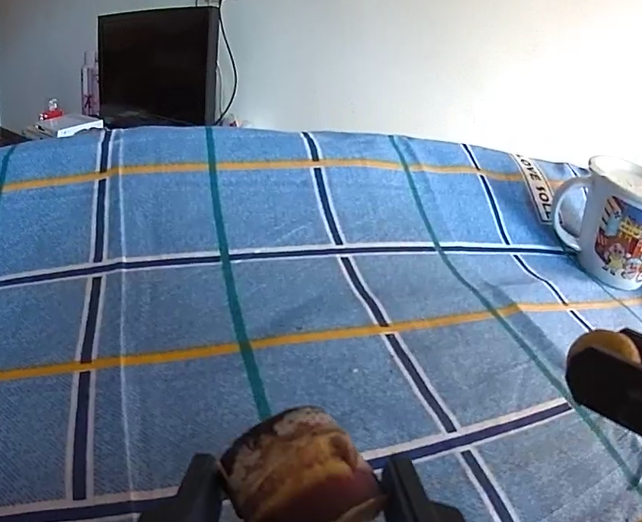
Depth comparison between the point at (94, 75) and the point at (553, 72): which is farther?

The point at (94, 75), by depth.

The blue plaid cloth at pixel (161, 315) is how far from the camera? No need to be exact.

23 centimeters.

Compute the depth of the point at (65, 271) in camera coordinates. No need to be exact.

25 centimeters from the camera.

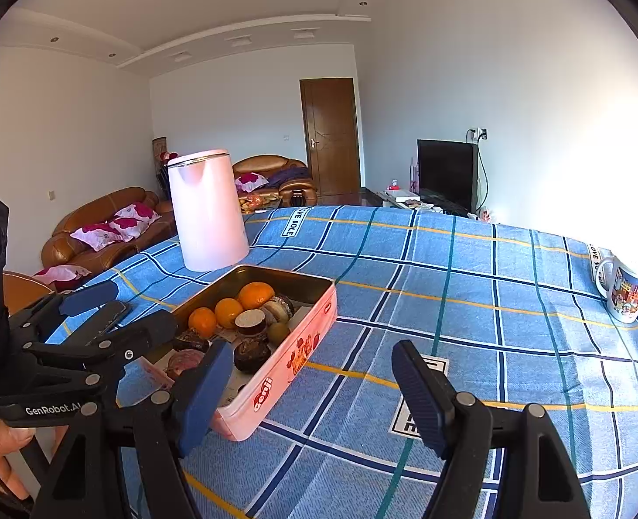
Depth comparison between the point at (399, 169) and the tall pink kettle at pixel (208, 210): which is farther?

The point at (399, 169), by depth.

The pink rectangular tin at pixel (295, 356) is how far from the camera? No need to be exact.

23 centimeters.

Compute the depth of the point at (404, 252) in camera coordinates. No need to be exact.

43 centimeters from the camera.

